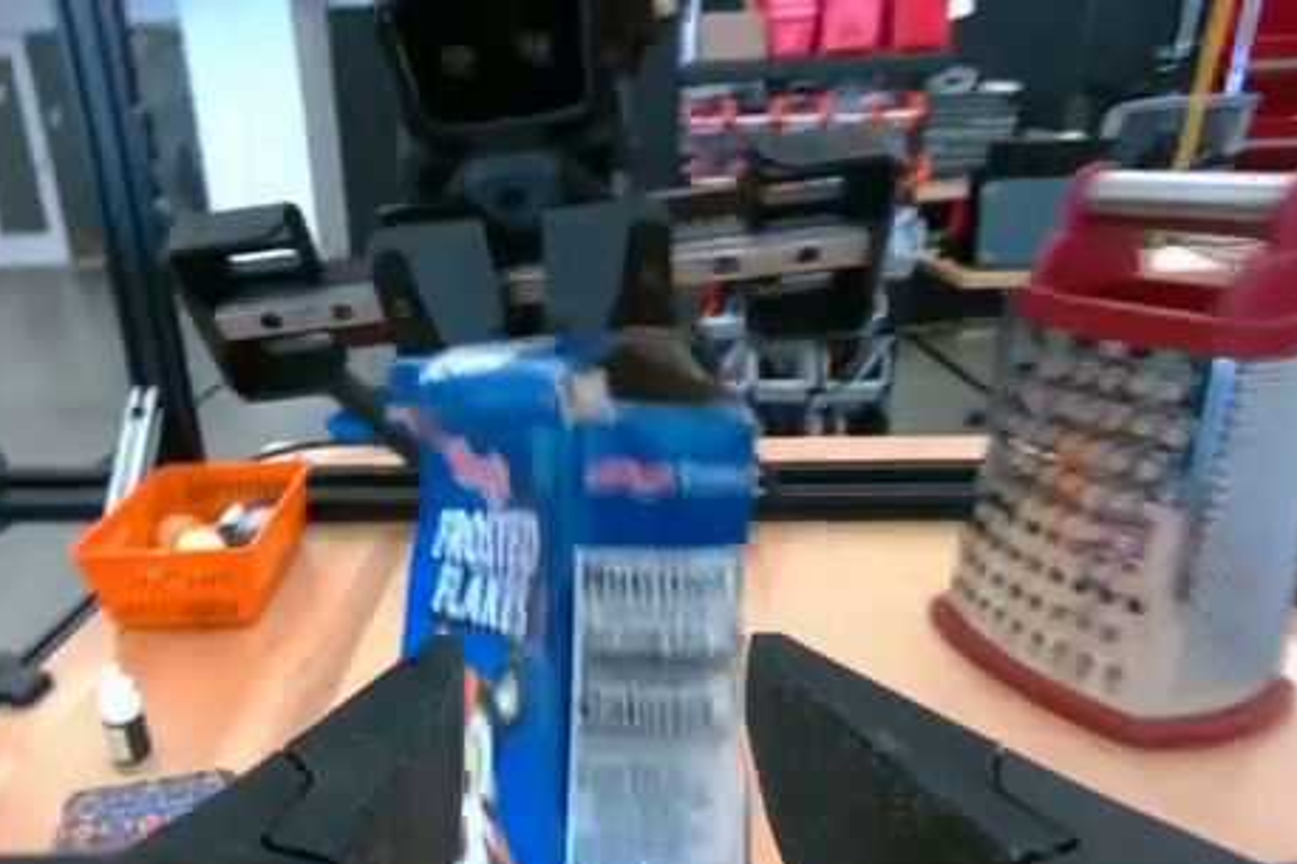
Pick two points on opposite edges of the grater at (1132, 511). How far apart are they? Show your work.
Physical size ≈ 24.8 cm
Endpoints: (1100, 729), (1183, 174)
Size in pixels = √((1183 − 1100)² + (729 − 174)²) = 561 px
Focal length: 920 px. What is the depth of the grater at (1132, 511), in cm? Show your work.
Distance from the camera = focal length × physical size / size in pixels = 920 × 24.8 / 561 = 40.7 cm
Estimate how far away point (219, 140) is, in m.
4.849
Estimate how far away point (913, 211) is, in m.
2.050
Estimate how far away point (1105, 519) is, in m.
0.411
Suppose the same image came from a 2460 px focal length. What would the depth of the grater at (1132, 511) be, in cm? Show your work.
Distance from the camera = focal length × physical size / size in pixels = 2460 × 24.8 / 561 = 108.7 cm
